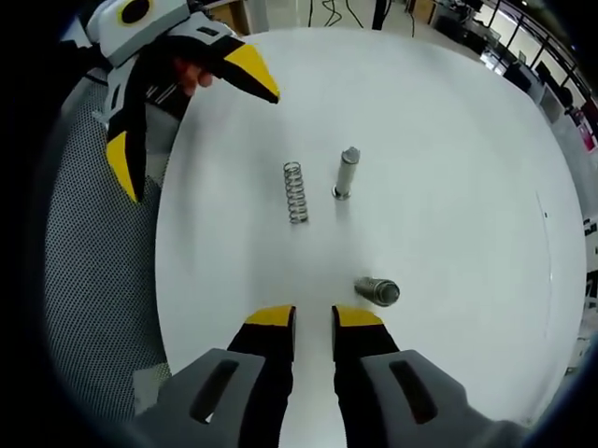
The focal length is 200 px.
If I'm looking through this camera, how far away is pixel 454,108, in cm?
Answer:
Pixel 454,108 sits 20.7cm from the camera.
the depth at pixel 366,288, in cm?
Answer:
The range from the camera to pixel 366,288 is 12.0cm.
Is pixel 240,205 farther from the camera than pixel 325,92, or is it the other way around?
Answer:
Of the pair pixel 240,205 and pixel 325,92, the one farther out is pixel 325,92.
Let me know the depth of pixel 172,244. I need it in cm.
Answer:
Seen from the camera, pixel 172,244 lies at a depth of 16.3cm.
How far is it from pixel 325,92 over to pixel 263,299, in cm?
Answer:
distance from pixel 325,92 to pixel 263,299 is roughly 23.9cm
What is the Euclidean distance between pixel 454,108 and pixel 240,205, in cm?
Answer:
Measured in 3D, the distance from pixel 454,108 to pixel 240,205 is 33.5cm.
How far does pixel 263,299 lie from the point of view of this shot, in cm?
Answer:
The camera's distance to pixel 263,299 comes out to 14.7cm.
